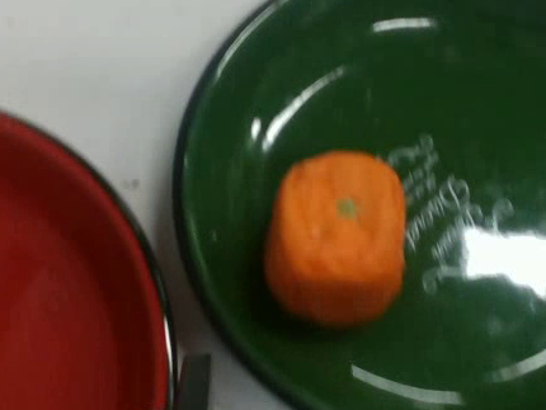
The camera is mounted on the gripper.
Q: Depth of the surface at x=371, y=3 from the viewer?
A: Approximately 0.355 m.
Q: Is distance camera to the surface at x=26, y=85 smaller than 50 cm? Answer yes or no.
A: yes
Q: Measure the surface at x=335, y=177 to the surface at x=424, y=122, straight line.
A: The distance is about 0.072 m.
